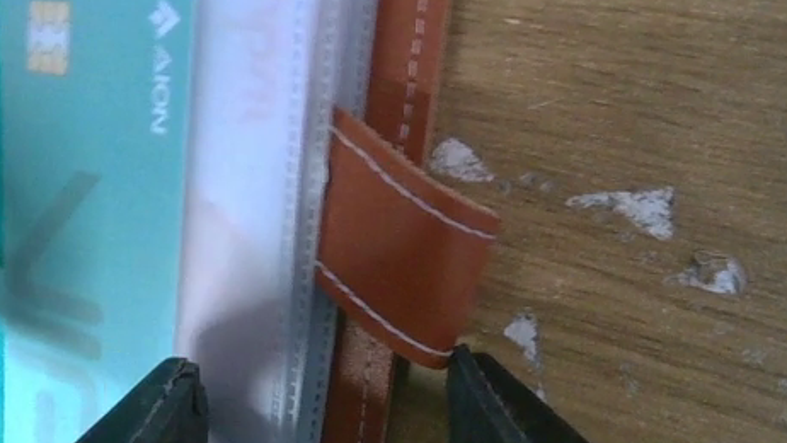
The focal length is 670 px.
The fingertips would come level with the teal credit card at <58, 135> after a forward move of 2.1 centimetres.
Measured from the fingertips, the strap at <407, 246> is 2.7 centimetres away.
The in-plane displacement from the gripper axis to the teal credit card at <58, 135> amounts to 4.1 centimetres left and 3.1 centimetres up.
